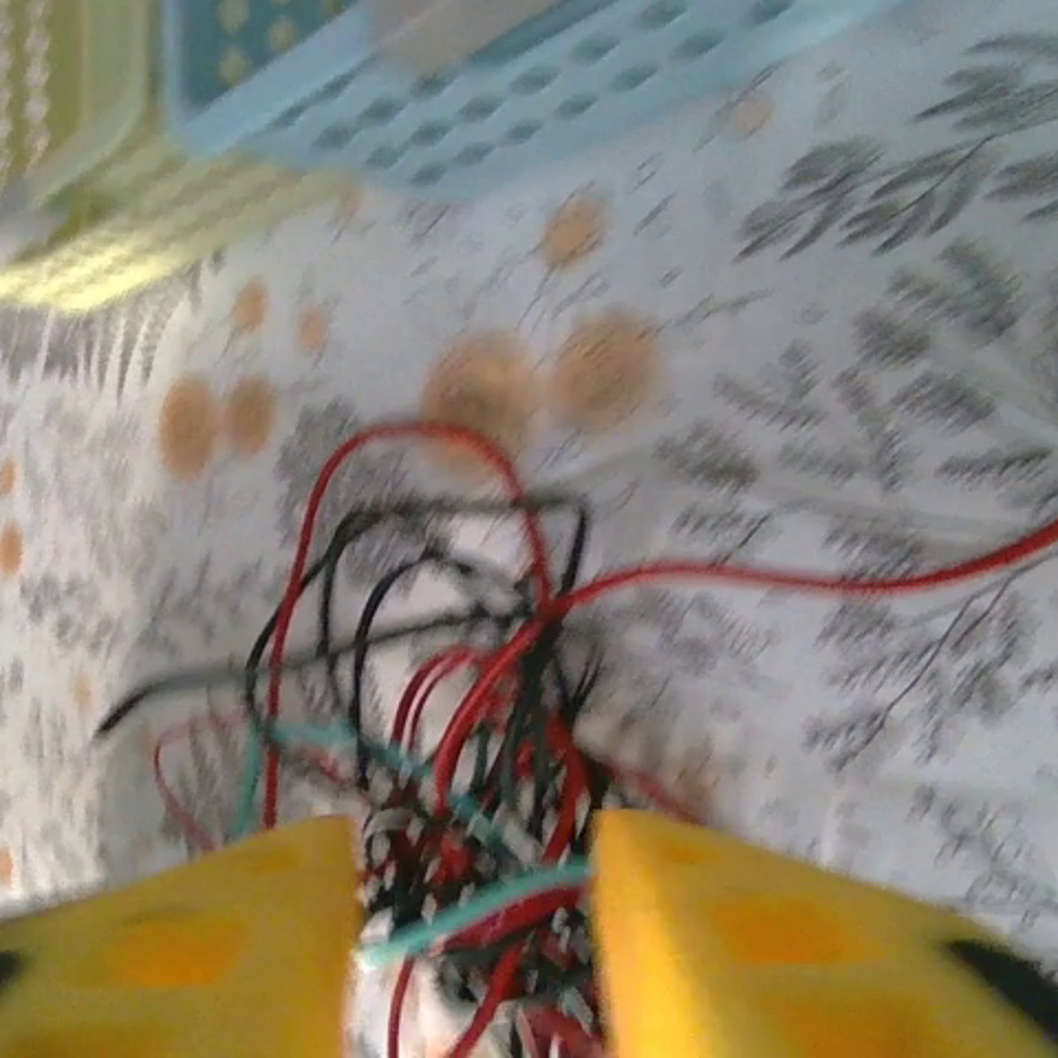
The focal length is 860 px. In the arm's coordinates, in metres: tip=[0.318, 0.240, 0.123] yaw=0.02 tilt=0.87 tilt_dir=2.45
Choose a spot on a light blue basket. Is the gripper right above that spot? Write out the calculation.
Light blue basket: at (596, 67)
Spot straight below the gripper: (834, 732)
Gap right in the picture ≈ -0.025 m
Gap up in the picture ≈ 0.137 m
Picture right, in the arm's axes = (cos(yaw), sin(yaw)) = (cos(0.02), sin(0.02)) = (1.000, 0.020)
Picture up, in the arm's axes = (-sin(yaw), cos(yaw)) = (-0.020, 1.000)
Move = gap right * picture right + gap up * picture up = -0.025 * (1.000, 0.020) + 0.137 * (-0.020, 1.000) = (-0.028, 0.137) m
Target = tip + move = (0.318, 0.240) + (-0.028, 0.137) = (0.290, 0.377) m
Length of the move = sqrt((-0.028)^2 + 0.137^2) = 0.140 m
Lined up (within 0.02 m)? 0.140 >= 0.02, so no
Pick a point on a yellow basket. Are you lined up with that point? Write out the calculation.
Yellow basket: at (31, 181)
Spot straight below the gripper: (834, 732)
Gap right in the picture ≈ -0.177 m
Gap up in the picture ≈ 0.148 m
Picture right, in the arm's axes = (cos(yaw), sin(yaw)) = (cos(0.02), sin(0.02)) = (1.000, 0.020)
Picture up, in the arm's axes = (-sin(yaw), cos(yaw)) = (-0.020, 1.000)
Move = gap right * picture right + gap up * picture up = -0.177 * (1.000, 0.020) + 0.148 * (-0.020, 1.000) = (-0.180, 0.144) m
Target = tip + move = (0.318, 0.240) + (-0.180, 0.144) = (0.138, 0.384) m
Length of the move = sqrt((-0.180)^2 + 0.144^2) = 0.231 m
Lined up (within 0.02 m)? 0.231 >= 0.02, so no
